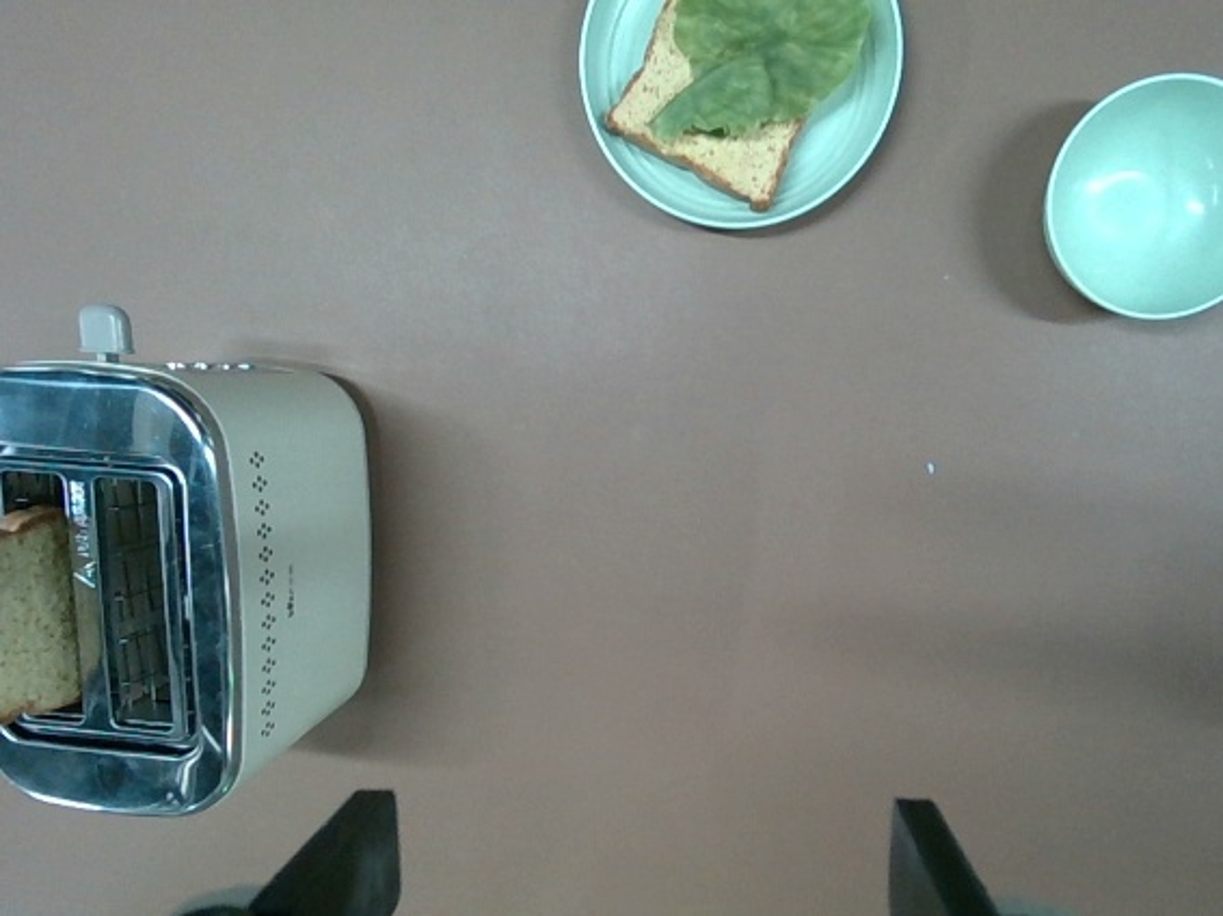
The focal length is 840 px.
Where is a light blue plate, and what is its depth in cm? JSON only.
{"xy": [843, 130], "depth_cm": 52.4}
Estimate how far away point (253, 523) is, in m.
0.46
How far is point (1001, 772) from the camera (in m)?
0.60
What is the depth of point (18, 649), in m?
0.43
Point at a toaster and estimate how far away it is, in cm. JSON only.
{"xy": [208, 485], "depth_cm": 43.0}
